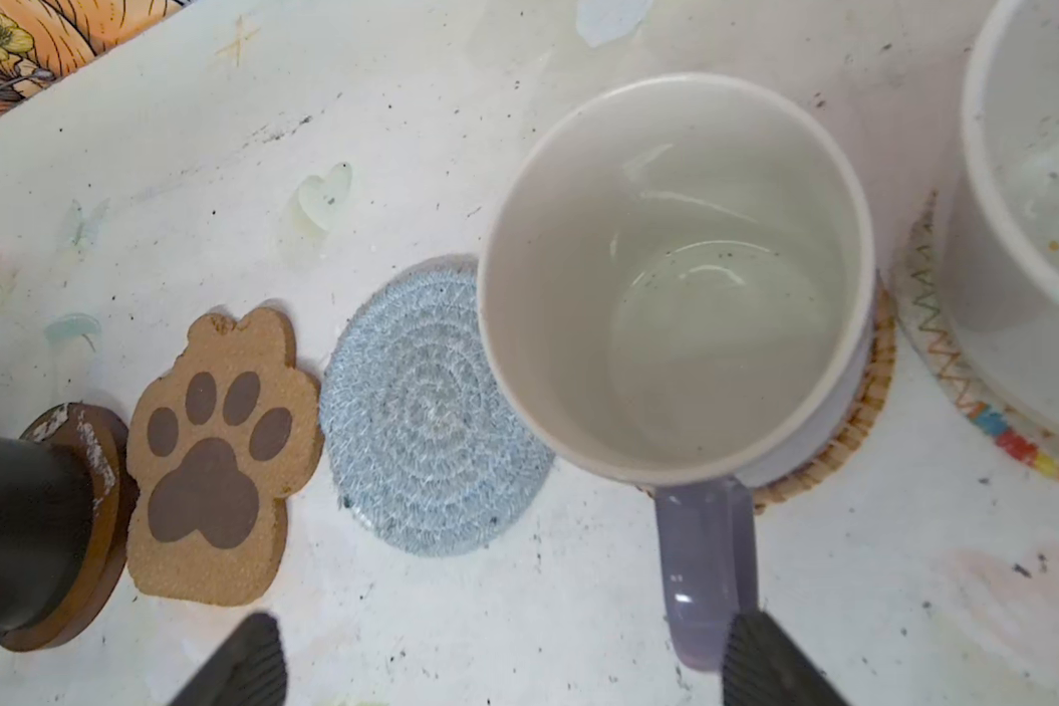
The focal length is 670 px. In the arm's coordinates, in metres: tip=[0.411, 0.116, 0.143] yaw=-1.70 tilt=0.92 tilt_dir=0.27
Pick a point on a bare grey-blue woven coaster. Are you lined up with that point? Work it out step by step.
Bare grey-blue woven coaster: at (429, 407)
Spot straight below the gripper: (706, 582)
Error right in the picture: about -0.099 m
Error up in the picture: about 0.055 m
Picture right, in the arm's axes = (cos(yaw), sin(yaw)) = (cos(-1.70), sin(-1.70)) = (-0.129, -0.992)
Picture up, in the arm's axes = (-sin(yaw), cos(yaw)) = (0.992, -0.129)
Move = error right * picture right + error up * picture up = -0.099 * (-0.129, -0.992) + 0.055 * (0.992, -0.129) = (0.067, 0.091) m
Goal = tip + move = (0.411, 0.116) + (0.067, 0.091) = (0.478, 0.207) m
Length of the move = sqrt(0.067^2 + 0.091^2) = 0.113 m
Lined up (within 0.02 m)? 0.113 >= 0.02, so no
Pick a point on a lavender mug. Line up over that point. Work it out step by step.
Lavender mug: at (675, 271)
Spot straight below the gripper: (706, 582)
Error right in the picture: about 0.001 m
Error up in the picture: about 0.089 m
Picture right, in the arm's axes = (cos(yaw), sin(yaw)) = (cos(-1.70), sin(-1.70)) = (-0.129, -0.992)
Picture up, in the arm's axes = (-sin(yaw), cos(yaw)) = (0.992, -0.129)
Move = error right * picture right + error up * picture up = 0.001 * (-0.129, -0.992) + 0.089 * (0.992, -0.129) = (0.088, -0.012) m
Goal = tip + move = (0.411, 0.116) + (0.088, -0.012) = (0.499, 0.104) m
Length of the move = sqrt(0.088^2 + (-0.012)^2) = 0.089 m
Lined up before the move (within 0.02 m)? 0.089 >= 0.02, so no
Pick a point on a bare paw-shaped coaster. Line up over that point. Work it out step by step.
Bare paw-shaped coaster: at (223, 452)
Spot straight below the gripper: (706, 582)
Error right in the picture: about -0.206 m
Error up in the picture: about 0.042 m
Picture right, in the arm's axes = (cos(yaw), sin(yaw)) = (cos(-1.70), sin(-1.70)) = (-0.129, -0.992)
Picture up, in the arm's axes = (-sin(yaw), cos(yaw)) = (0.992, -0.129)
Move = error right * picture right + error up * picture up = -0.206 * (-0.129, -0.992) + 0.042 * (0.992, -0.129) = (0.068, 0.199) m
Goal = tip + move = (0.411, 0.116) + (0.068, 0.199) = (0.479, 0.315) m
Length of the move = sqrt(0.068^2 + 0.199^2) = 0.210 m
Lined up before the move (within 0.02 m)? 0.210 >= 0.02, so no
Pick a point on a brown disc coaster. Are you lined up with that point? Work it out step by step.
Brown disc coaster: at (92, 462)
Spot straight below the gripper: (706, 582)
Error right in the picture: about -0.289 m
Error up in the picture: about 0.040 m
Picture right, in the arm's axes = (cos(yaw), sin(yaw)) = (cos(-1.70), sin(-1.70)) = (-0.129, -0.992)
Picture up, in the arm's axes = (-sin(yaw), cos(yaw)) = (0.992, -0.129)
Move = error right * picture right + error up * picture up = -0.289 * (-0.129, -0.992) + 0.040 * (0.992, -0.129) = (0.077, 0.282) m
Goal = tip + move = (0.411, 0.116) + (0.077, 0.282) = (0.488, 0.398) m
Length of the move = sqrt(0.077^2 + 0.282^2) = 0.292 m
Lined up (within 0.02 m)? 0.292 >= 0.02, so no
